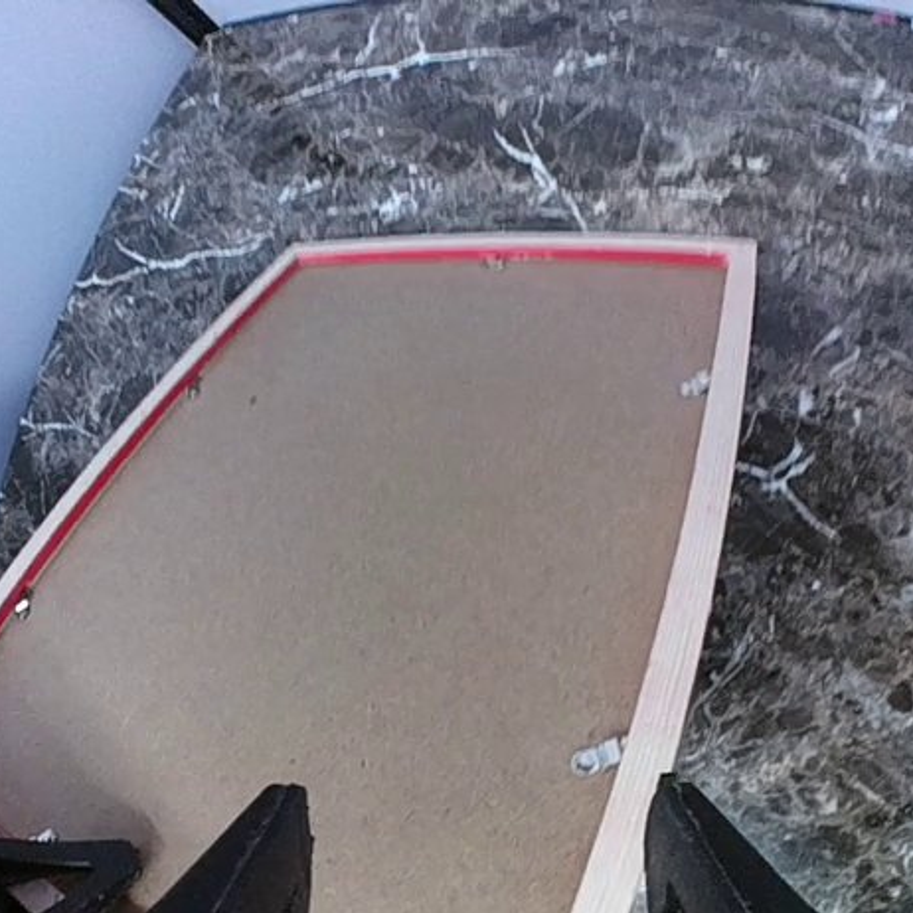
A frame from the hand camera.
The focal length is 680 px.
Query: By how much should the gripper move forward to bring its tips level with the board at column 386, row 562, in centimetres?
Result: About 17.6 centimetres
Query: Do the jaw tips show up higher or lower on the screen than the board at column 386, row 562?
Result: Lower
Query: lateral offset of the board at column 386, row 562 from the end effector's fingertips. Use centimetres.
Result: Left 3.9 centimetres
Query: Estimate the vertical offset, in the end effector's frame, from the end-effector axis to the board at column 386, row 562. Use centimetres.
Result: Down 6.6 centimetres
